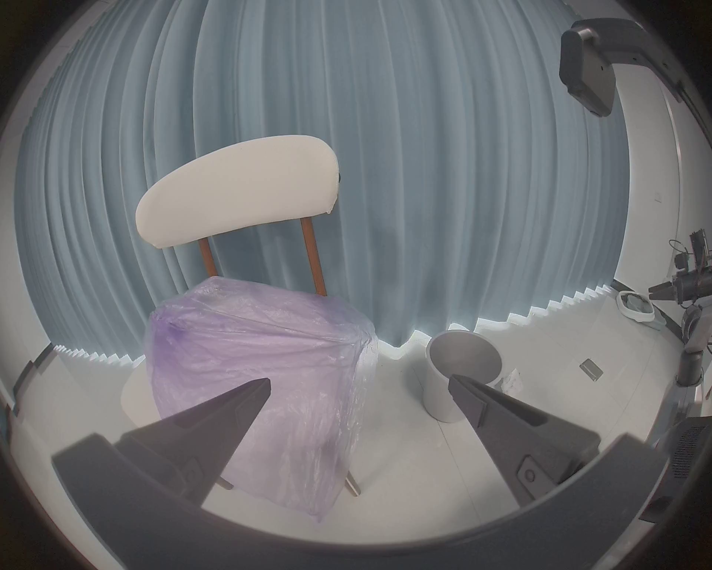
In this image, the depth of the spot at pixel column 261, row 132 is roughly 16.8 inches.
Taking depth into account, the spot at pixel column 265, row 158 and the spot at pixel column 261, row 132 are 9.9 inches apart.
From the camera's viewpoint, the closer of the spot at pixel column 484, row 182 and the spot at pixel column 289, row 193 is the spot at pixel column 289, row 193.
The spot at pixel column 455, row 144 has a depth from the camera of 20.3 inches.
